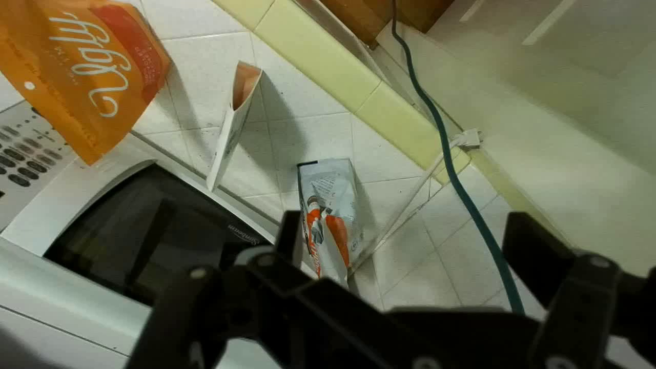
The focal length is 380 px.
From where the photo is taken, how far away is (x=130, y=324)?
30.4 centimetres

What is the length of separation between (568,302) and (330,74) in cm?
40.3

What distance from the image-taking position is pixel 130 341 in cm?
31.0

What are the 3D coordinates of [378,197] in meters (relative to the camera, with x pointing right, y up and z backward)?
(0.071, -0.016, -0.554)

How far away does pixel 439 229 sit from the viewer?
0.527 m

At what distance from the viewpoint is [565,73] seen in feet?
1.817

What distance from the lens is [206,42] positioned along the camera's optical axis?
428 mm

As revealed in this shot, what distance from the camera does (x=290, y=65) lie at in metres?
0.448

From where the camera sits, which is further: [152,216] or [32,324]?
[152,216]

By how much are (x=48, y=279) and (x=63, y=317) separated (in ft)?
0.123

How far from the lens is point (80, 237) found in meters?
0.312

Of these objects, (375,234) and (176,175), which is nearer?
(176,175)

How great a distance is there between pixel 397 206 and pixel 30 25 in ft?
1.487

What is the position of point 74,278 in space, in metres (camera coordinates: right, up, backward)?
(-0.194, -0.070, -0.285)

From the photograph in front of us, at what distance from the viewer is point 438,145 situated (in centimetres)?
51.5

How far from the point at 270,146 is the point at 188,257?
0.182 m

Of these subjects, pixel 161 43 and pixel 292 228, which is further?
pixel 161 43

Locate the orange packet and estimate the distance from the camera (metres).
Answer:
[86,72], 0.316 metres
